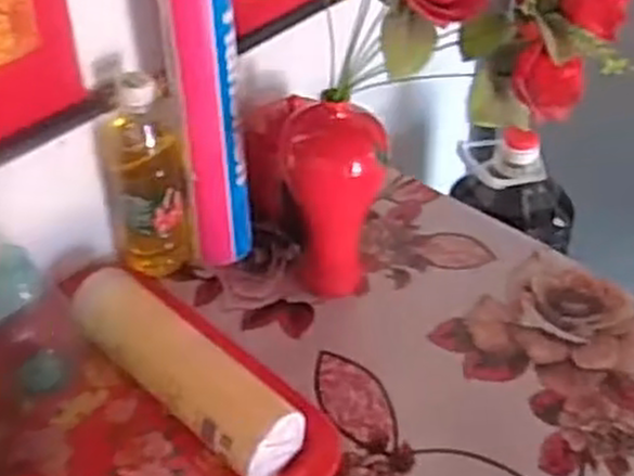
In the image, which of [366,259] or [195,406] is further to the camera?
[366,259]

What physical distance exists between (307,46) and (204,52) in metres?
0.231

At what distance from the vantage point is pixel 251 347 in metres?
0.787

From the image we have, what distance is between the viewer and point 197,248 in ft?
2.764

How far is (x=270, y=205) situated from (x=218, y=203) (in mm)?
110

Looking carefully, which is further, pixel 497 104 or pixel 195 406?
pixel 195 406

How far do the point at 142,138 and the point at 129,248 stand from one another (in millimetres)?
134

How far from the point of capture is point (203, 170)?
2.578 ft

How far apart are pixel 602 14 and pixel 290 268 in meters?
0.416

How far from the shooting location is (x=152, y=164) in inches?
30.26

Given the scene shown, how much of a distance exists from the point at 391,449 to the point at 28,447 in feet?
0.954

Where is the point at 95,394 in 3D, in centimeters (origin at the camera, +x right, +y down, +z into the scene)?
(-18.7, 13.0, 74.6)

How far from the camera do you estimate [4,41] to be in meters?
0.642

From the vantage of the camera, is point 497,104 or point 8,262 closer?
point 497,104

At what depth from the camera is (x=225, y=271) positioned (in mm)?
850

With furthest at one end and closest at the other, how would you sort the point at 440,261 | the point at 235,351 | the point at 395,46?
the point at 440,261 > the point at 235,351 > the point at 395,46

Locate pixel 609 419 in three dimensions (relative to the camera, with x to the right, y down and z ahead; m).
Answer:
(0.237, 0.144, 0.710)

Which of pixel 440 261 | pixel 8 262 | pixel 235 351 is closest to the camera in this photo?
pixel 8 262

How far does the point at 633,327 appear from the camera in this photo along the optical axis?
2.521ft

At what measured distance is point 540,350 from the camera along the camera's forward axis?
2.499 feet

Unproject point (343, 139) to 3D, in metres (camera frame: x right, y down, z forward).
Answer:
(0.022, -0.084, 0.711)

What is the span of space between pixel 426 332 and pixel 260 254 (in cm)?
19.0

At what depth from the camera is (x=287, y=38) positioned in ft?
2.986
